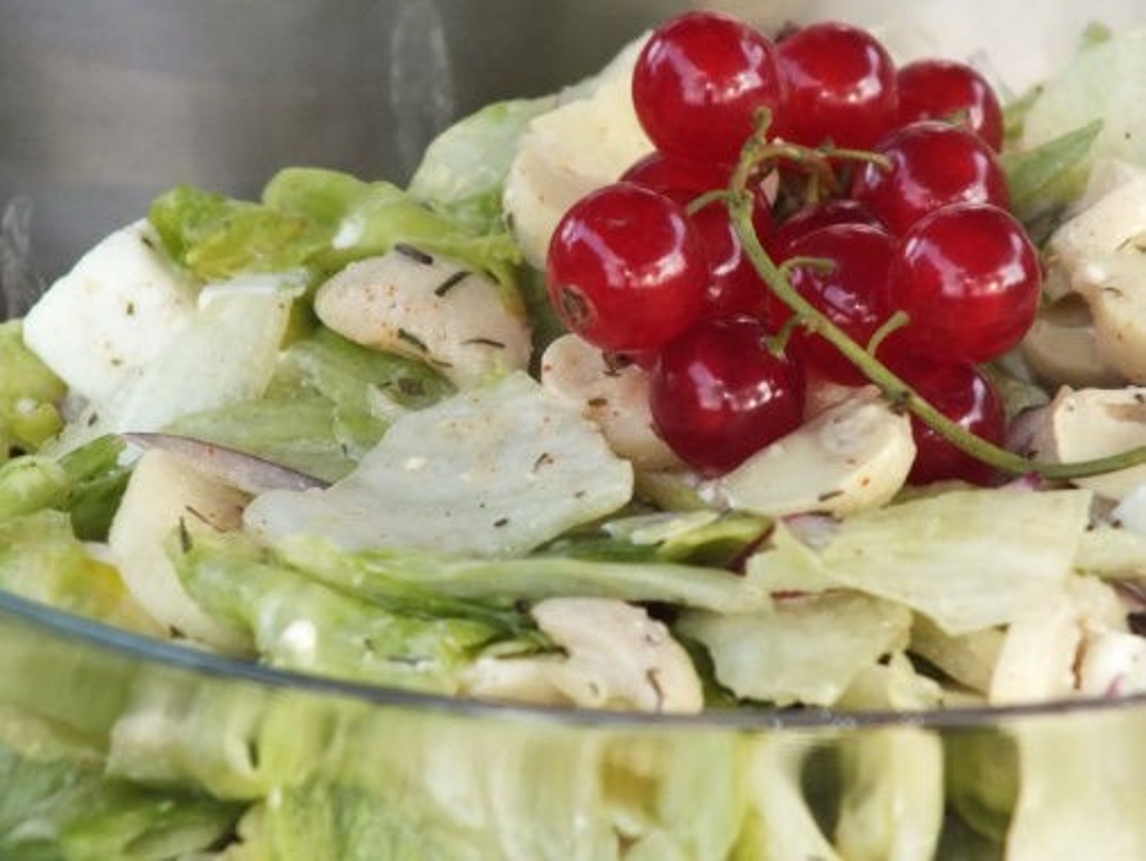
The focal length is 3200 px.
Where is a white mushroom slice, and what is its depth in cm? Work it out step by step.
Location: (596, 662)
Opposite edges: (479, 662), (691, 662)
Span in the image = 691 - 479 = 212 px
Real span ≈ 1.1 cm
Depth = focal length * real span / span in the image = 3200 * 1.1 / 212 = 16.6 cm
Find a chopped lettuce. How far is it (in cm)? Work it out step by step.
Location: (515, 581)
Opposite edges: (275, 549), (768, 599)
Span in the image = sqrt((768 - 275)^2 + (599 - 549)^2) = 496 px
Real span ≈ 2.8 cm
Depth = focal length * real span / span in the image = 3200 * 2.8 / 496 = 18.1 cm
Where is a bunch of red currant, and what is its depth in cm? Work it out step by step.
Location: (816, 234)
Opposite edges: (567, 216), (1038, 261)
Span in the image = sqrt((1038 - 567)^2 + (261 - 216)^2) = 473 px
Real span ≈ 2.9 cm
Depth = focal length * real span / span in the image = 3200 * 2.9 / 473 = 19.6 cm
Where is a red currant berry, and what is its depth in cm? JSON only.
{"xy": [626, 268], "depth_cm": 18.8}
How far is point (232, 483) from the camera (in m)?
0.20
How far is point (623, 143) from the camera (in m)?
0.23
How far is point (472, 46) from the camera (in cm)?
27.2
